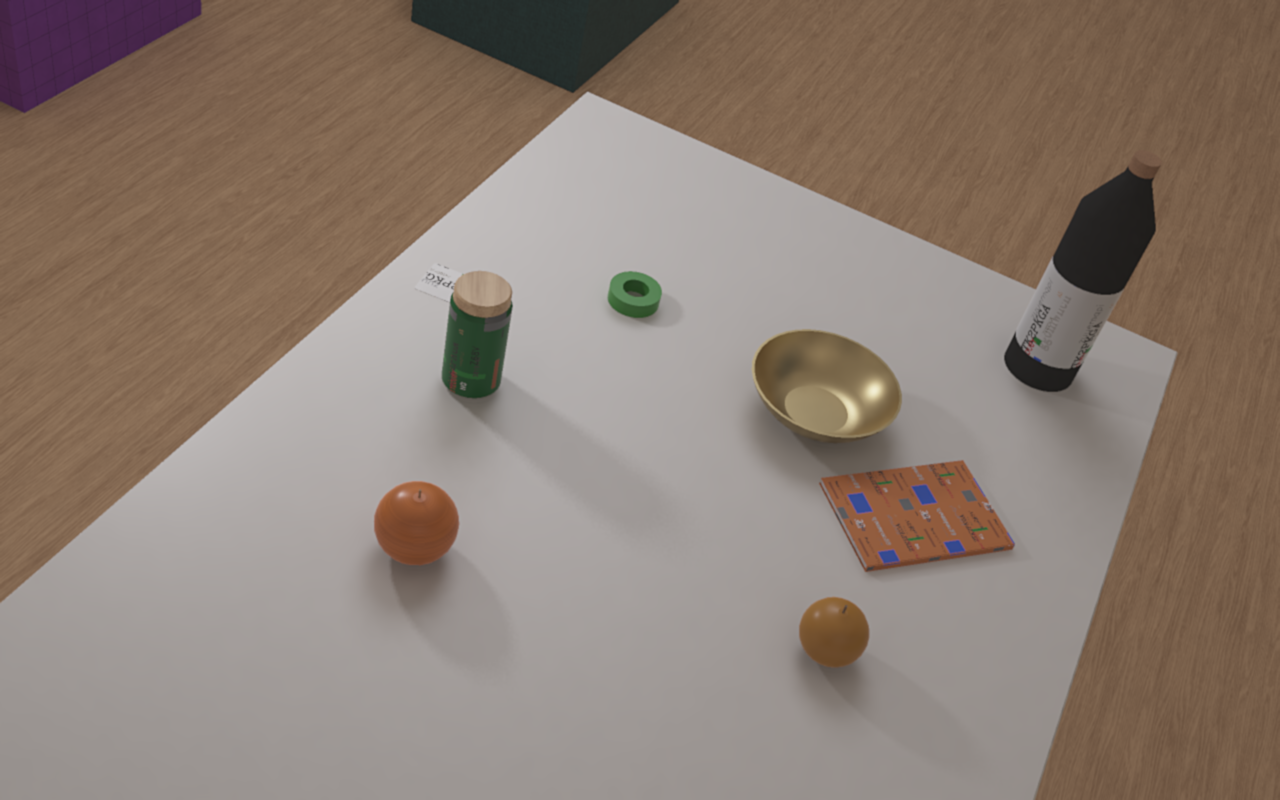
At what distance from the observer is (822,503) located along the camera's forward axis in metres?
1.47

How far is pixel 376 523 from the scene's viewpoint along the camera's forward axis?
1.28m

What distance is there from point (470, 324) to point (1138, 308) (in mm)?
2417

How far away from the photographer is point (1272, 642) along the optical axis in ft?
8.76

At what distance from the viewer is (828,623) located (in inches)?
50.45

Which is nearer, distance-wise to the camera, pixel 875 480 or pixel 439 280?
pixel 875 480

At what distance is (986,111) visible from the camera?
392.8 cm

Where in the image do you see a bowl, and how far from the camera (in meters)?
[825, 385], 1.597 meters

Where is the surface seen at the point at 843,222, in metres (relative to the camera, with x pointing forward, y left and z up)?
(1.846, -0.271, 0.237)

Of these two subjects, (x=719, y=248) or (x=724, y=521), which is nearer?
(x=724, y=521)

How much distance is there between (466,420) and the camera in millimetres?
1460

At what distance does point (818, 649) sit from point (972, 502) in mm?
313

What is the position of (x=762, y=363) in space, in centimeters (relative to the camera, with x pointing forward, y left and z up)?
(156.1, -13.8, 4.1)

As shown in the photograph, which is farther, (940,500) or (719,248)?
(719,248)

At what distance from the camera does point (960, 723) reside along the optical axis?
1.30 m

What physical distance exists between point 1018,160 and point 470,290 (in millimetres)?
2707

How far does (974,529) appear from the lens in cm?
147.0

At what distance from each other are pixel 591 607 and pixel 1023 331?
66.7 cm
